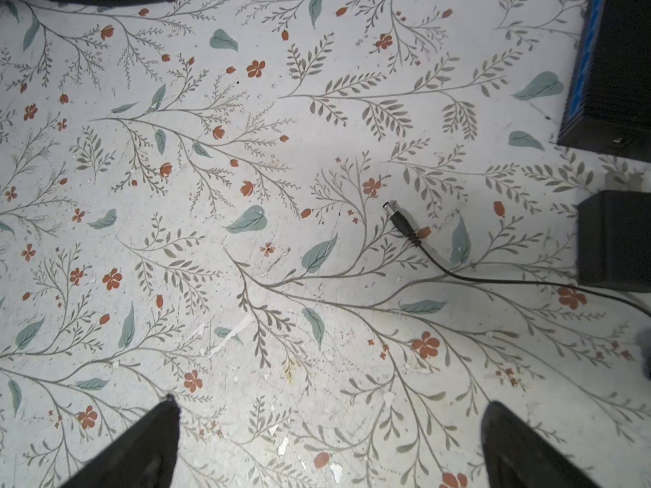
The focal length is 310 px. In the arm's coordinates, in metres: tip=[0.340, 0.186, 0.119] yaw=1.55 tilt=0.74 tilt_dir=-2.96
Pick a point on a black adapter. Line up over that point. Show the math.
Black adapter: at (627, 239)
Going straight down, the gripper lands at: (358, 370)
Offset right in the picture ~ 0.149 m
Offset up in the picture ~ 0.066 m
Picture right, in the arm's axes = (cos(yaw), sin(yaw)) = (cos(1.55), sin(1.55)) = (0.021, 1.000)
Picture up, in the arm's axes = (-sin(yaw), cos(yaw)) = (-1.000, 0.021)
Move = offset right * picture right + offset up * picture up = 0.149 * (0.021, 1.000) + 0.066 * (-1.000, 0.021) = (-0.063, 0.150) m
Target = tip + move = (0.340, 0.186) + (-0.063, 0.150) = (0.277, 0.336) m
Distance to move = sqrt((-0.063)**2 + 0.150**2) = 0.163 m
Lined up before the move (within 0.02 m)? 0.163 >= 0.02, so no
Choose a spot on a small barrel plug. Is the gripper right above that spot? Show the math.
Small barrel plug: at (399, 221)
Going straight down, the gripper lands at: (358, 370)
Offset right in the picture ~ 0.031 m
Offset up in the picture ~ 0.090 m
Picture right, in the arm's axes = (cos(yaw), sin(yaw)) = (cos(1.55), sin(1.55)) = (0.021, 1.000)
Picture up, in the arm's axes = (-sin(yaw), cos(yaw)) = (-1.000, 0.021)
Move = offset right * picture right + offset up * picture up = 0.031 * (0.021, 1.000) + 0.090 * (-1.000, 0.021) = (-0.089, 0.033) m
Target = tip + move = (0.340, 0.186) + (-0.089, 0.033) = (0.251, 0.219) m
Distance to move = sqrt((-0.089)**2 + 0.033**2) = 0.095 m
Lined up (within 0.02 m)? 0.095 >= 0.02, so no
